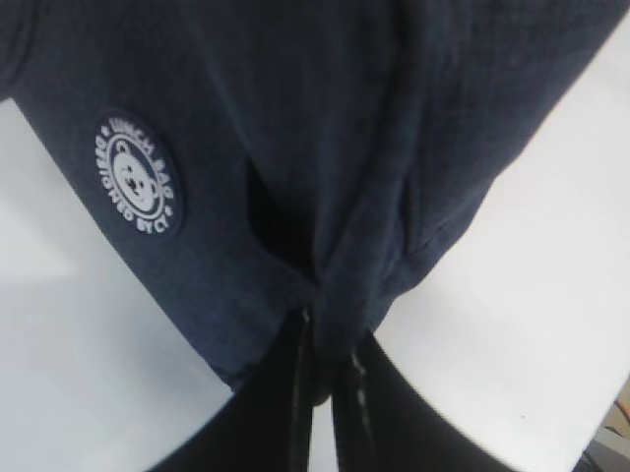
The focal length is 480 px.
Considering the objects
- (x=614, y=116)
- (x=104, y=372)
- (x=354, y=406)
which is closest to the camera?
(x=354, y=406)

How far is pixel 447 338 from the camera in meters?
0.206

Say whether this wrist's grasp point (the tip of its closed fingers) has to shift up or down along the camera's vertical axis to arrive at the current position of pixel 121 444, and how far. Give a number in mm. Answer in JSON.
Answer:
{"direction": "down", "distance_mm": 47}

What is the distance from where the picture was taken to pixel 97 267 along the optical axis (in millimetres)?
194

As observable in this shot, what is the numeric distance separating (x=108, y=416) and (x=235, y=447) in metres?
0.140

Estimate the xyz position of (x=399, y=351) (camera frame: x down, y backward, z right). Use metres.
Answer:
(0.055, -0.201, 0.035)

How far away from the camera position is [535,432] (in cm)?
20.1

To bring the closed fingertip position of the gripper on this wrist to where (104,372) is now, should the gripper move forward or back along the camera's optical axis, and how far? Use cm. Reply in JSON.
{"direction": "forward", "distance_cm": 6.5}

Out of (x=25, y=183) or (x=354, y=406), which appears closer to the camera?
(x=354, y=406)

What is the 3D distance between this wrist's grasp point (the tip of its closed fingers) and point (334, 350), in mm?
25

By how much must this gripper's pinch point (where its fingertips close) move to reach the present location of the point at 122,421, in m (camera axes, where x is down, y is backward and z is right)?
(0.039, -0.061, -0.074)

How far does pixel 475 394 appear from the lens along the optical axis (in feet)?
0.662

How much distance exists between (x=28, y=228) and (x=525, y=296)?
21.0 cm

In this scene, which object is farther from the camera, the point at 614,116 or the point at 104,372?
the point at 614,116

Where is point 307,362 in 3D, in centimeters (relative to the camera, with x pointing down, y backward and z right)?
(2.8, -9.4, -0.1)

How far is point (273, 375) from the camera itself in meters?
0.085

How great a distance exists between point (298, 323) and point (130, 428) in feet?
0.366

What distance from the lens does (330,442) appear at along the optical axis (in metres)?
0.101

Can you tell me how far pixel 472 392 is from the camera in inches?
7.95

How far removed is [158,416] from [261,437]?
0.134 metres

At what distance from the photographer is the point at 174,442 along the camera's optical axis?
7.13 inches

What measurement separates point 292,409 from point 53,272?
0.496 feet

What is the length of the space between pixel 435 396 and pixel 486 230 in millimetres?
77

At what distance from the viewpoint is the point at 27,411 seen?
0.584ft

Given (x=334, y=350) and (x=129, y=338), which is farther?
(x=129, y=338)

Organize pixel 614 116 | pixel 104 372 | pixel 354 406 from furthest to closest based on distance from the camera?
pixel 614 116, pixel 104 372, pixel 354 406

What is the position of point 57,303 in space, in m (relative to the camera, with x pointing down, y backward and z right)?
(0.032, -0.189, -0.099)
